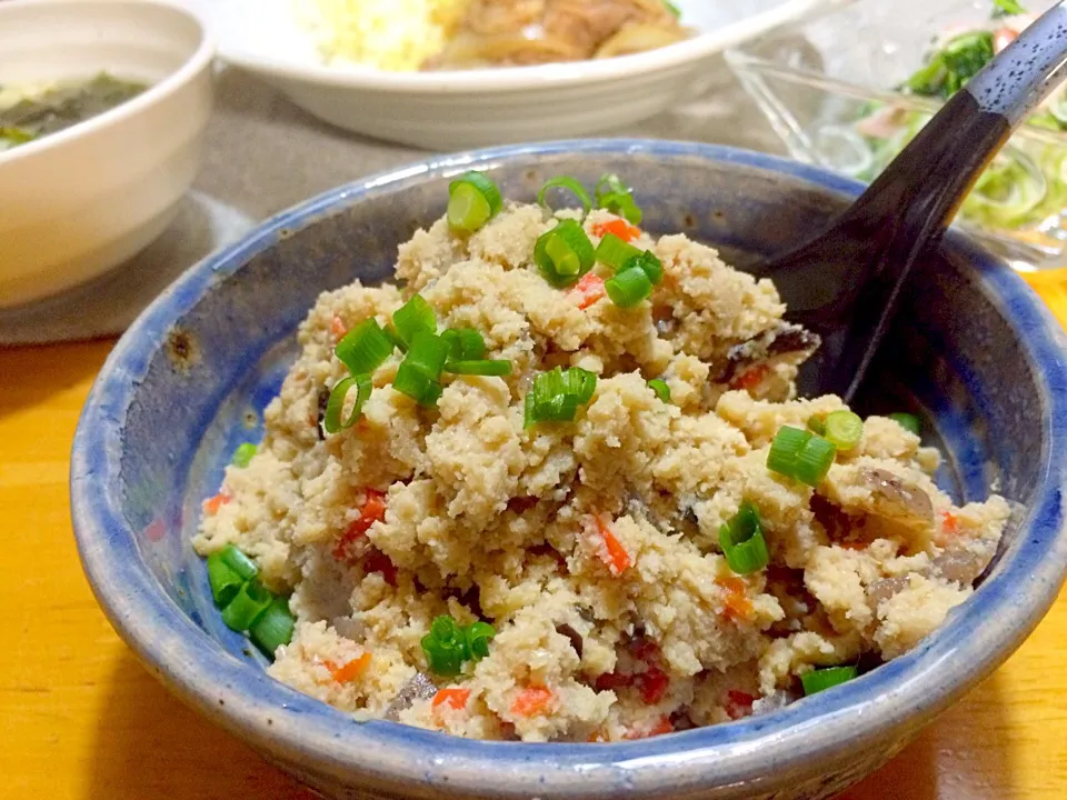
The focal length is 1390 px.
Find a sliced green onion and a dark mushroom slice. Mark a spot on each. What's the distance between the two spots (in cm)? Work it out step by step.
Sliced green onion: at (745, 541), depth ≈ 19.5 cm
Dark mushroom slice: at (769, 349), depth ≈ 22.6 cm
Offset in the image plane ≈ 2.9 cm
Depth offset = 22.6 - 19.5 = 3.1 cm
Straight-line distance = √(offset in the image plane² + depth offset²) = √(2.9² + 3.1²) = 4.2 cm
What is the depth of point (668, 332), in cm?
22.1
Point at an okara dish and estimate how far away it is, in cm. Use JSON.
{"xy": [574, 490], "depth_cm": 19.9}
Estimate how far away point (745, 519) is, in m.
0.196
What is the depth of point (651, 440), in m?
0.198
